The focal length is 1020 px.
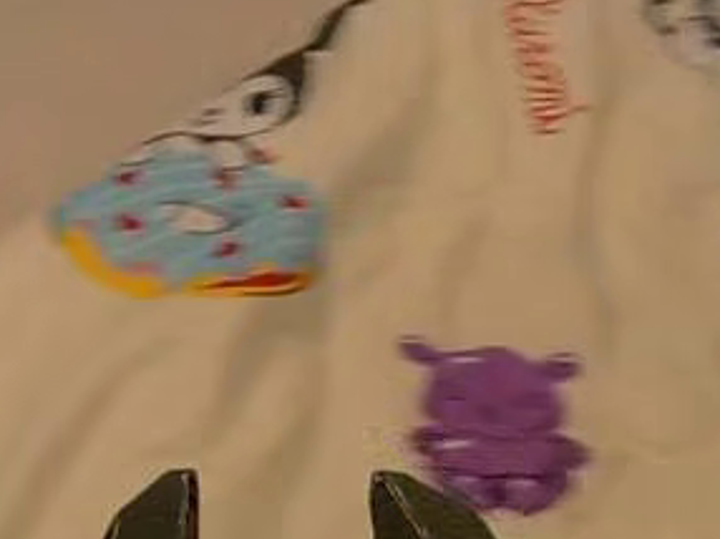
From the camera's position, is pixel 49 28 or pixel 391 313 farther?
pixel 49 28

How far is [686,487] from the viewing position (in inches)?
19.46

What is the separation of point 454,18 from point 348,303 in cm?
27.8

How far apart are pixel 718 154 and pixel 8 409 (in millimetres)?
464

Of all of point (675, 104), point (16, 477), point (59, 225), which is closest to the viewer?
point (16, 477)

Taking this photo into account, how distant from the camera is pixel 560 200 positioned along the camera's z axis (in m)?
0.635

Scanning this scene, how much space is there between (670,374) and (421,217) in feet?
0.511

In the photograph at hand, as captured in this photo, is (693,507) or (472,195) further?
(472,195)

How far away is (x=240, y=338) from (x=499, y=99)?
0.912ft

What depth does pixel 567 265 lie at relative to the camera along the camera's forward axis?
0.599 metres

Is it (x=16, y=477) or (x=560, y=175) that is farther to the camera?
(x=560, y=175)

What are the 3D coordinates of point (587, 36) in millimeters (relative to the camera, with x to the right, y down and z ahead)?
(151, -156, 747)

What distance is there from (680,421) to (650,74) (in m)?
0.296

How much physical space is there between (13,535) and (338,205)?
0.850 ft

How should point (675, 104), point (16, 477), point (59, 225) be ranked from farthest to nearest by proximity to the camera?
point (675, 104), point (59, 225), point (16, 477)

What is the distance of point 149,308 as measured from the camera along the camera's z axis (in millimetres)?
506

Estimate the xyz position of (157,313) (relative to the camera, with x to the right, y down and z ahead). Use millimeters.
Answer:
(-100, 22, 504)

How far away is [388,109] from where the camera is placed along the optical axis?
0.648 meters

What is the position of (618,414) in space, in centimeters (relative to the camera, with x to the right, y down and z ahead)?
(12.5, 7.2, 52.4)

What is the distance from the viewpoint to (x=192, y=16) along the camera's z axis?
826 millimetres

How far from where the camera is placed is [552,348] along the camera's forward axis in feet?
1.806

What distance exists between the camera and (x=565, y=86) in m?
0.710

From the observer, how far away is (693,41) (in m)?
0.769
